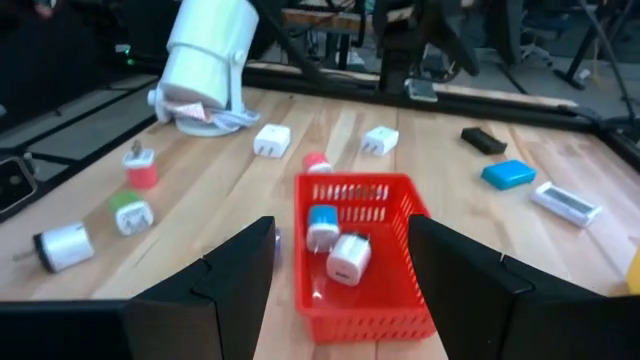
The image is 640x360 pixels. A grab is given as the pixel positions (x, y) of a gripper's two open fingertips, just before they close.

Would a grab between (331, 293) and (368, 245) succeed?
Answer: Yes

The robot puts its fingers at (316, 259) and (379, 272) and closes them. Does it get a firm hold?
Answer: Yes

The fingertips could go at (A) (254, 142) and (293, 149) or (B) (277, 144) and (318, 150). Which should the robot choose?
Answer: A

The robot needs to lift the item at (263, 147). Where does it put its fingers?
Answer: [[249, 143], [298, 148]]

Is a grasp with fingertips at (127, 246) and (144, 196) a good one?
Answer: Yes

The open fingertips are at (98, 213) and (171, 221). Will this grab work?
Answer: Yes

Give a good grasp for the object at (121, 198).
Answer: [[103, 227], [161, 209]]

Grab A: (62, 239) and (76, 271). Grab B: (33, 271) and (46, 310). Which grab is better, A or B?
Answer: A

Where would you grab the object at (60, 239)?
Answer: [[28, 289], [90, 226]]

